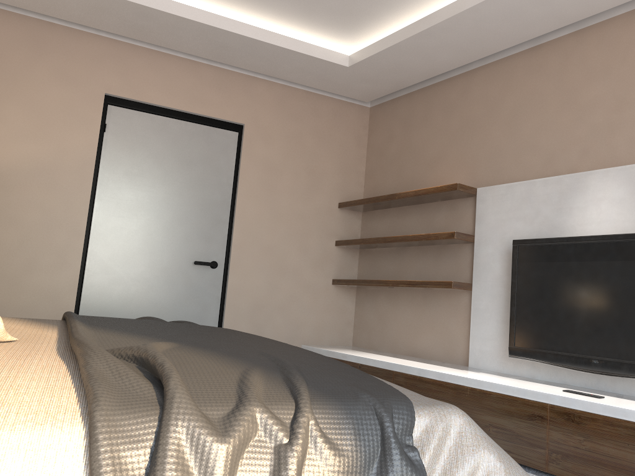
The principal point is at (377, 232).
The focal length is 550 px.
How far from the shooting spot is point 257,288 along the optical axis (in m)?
4.27

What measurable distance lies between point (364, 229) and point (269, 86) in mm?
1421

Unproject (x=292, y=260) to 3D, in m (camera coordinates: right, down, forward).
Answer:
(-0.69, 0.22, 4.42)

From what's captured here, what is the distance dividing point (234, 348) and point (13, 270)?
298cm

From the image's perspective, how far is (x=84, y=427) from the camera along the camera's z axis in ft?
2.53

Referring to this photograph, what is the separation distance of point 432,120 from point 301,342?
6.73ft

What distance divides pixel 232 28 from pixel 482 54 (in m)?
1.70

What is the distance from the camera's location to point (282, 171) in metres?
4.44

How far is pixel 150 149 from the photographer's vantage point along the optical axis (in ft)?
13.2

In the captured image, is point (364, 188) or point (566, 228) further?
point (364, 188)

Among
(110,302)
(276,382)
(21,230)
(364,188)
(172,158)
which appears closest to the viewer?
(276,382)

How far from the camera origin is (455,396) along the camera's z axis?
310 centimetres

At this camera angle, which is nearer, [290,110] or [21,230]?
[21,230]

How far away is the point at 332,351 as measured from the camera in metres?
4.07

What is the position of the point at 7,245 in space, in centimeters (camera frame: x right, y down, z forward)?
(-237, 8, 349)

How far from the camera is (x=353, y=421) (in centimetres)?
94

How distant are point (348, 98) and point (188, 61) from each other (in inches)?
53.1

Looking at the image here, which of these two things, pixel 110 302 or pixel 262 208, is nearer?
pixel 110 302

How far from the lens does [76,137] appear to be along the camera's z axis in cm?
374

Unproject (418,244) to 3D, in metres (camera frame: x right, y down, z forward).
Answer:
(0.30, 0.09, 4.05)

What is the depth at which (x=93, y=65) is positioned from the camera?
382 cm

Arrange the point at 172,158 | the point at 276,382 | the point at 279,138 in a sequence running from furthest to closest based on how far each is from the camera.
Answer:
1. the point at 279,138
2. the point at 172,158
3. the point at 276,382

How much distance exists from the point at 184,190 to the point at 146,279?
0.71 m
